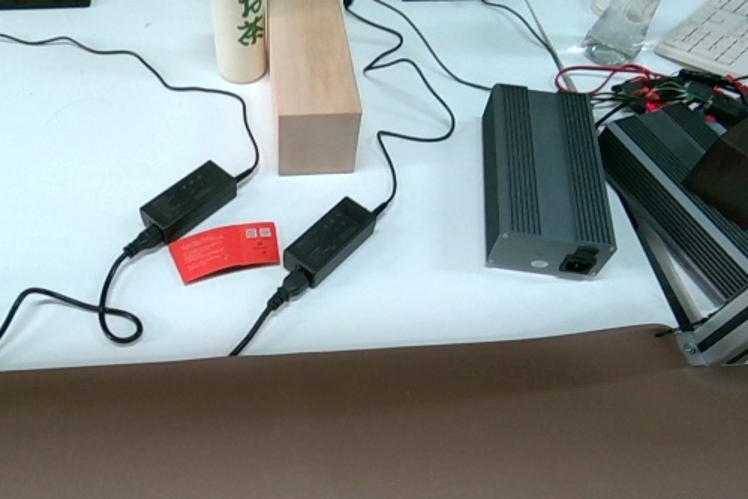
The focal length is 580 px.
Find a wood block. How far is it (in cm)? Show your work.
Position in the image: (318, 108)
Endpoints: (269, 72), (351, 64)
Apparent size = sqrt((351 - 269)^2 + (72 - 64)^2) = 82 px
Real size: about 9.7 cm
Depth = focal length * real size / apparent size = 580 * 9.7 / 82 = 68.6 cm
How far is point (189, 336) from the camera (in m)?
0.593
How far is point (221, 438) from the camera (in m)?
0.528
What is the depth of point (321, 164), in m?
0.699
